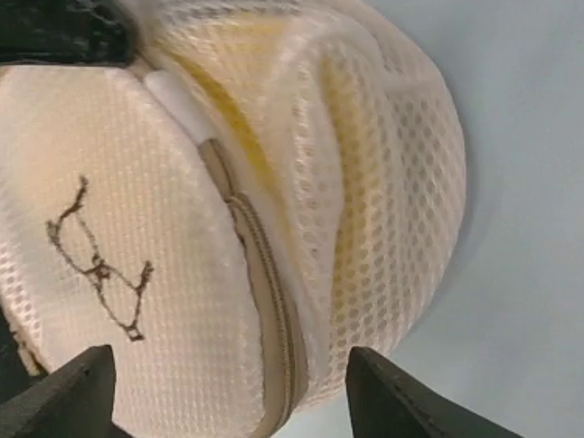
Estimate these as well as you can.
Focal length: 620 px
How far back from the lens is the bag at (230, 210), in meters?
0.166
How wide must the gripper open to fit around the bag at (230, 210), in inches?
4.8
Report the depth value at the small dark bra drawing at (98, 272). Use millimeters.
203
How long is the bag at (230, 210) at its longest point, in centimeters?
18.0
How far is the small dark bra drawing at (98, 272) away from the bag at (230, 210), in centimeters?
5.9
